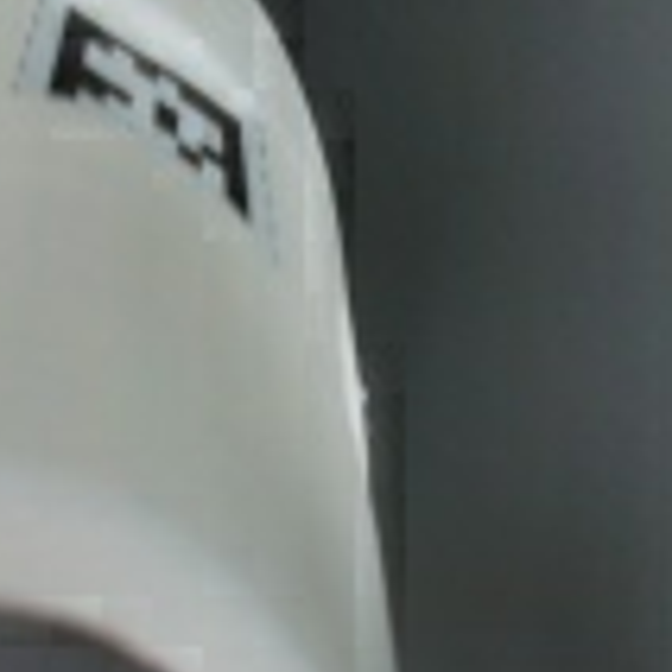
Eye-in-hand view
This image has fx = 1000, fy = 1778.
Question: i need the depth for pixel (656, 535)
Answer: around 7.9 inches

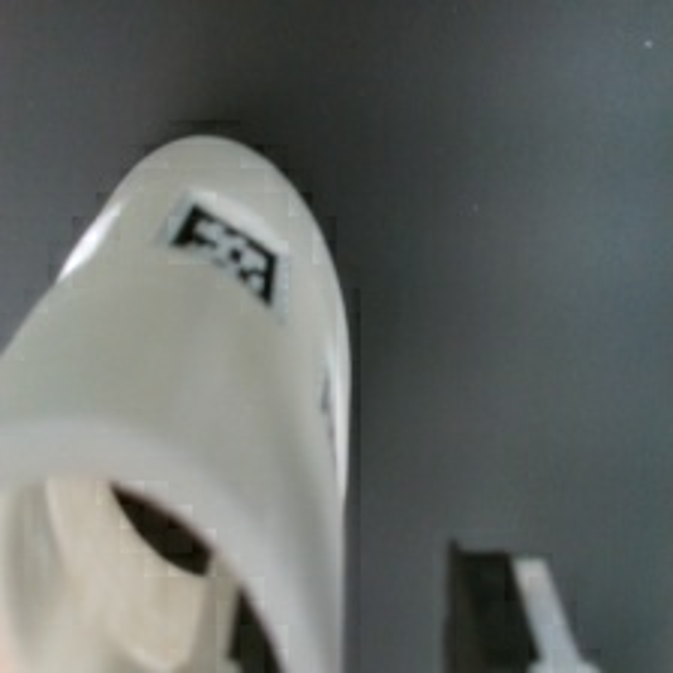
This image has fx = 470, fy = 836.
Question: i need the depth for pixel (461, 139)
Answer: around 6.1 inches

